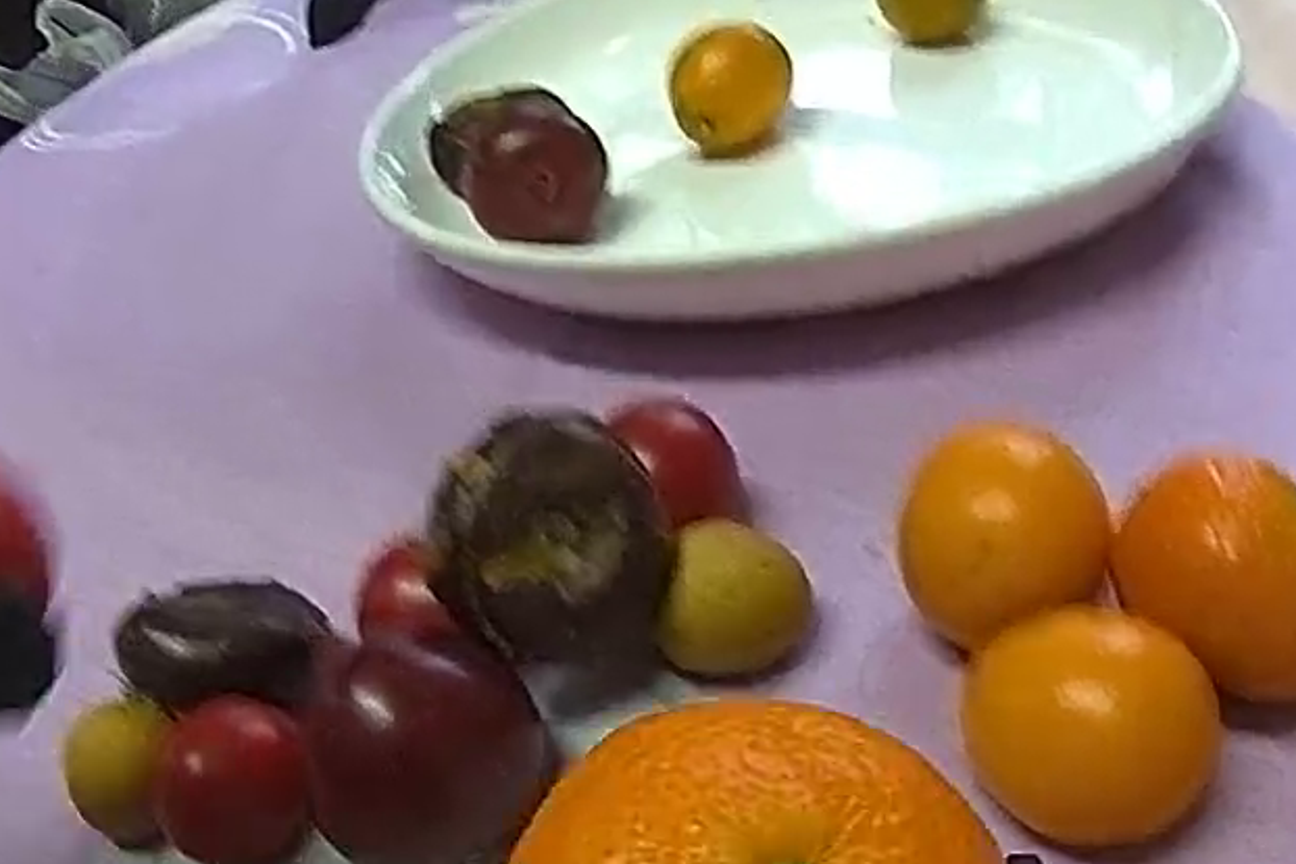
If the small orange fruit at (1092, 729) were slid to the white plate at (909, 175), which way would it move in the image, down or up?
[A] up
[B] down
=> A
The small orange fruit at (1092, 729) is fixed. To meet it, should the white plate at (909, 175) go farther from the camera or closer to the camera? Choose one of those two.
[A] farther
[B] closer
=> B
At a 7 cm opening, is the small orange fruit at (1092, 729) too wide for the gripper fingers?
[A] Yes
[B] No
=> B
